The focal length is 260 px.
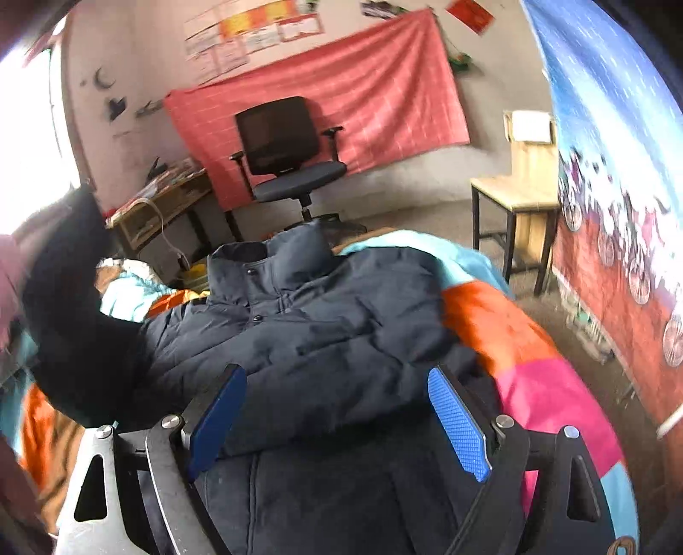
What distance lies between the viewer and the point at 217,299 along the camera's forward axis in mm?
446

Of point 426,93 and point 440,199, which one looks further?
point 440,199

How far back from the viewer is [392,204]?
1767 millimetres

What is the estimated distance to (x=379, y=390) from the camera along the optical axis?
22.6cm

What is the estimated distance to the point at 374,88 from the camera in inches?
49.55

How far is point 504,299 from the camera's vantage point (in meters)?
0.336

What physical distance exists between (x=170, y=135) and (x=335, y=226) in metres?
1.386

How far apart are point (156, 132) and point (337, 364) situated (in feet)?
6.766

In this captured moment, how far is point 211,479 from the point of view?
0.196 metres

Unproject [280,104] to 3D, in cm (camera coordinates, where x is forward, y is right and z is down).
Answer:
(122.2, -35.0, -115.9)

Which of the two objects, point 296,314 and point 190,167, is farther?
point 190,167

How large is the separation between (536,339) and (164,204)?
139.7 centimetres

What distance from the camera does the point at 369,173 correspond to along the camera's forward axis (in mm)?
1636

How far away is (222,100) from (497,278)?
1778 mm

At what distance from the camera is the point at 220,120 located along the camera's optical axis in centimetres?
126.5

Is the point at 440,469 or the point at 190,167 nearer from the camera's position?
the point at 440,469

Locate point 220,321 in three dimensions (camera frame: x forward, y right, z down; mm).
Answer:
(396, -194, 38)

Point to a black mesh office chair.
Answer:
(286, 154)

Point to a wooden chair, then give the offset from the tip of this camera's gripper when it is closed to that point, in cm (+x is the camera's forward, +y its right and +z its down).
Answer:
(517,188), offset (64.2, 68.4, -46.3)
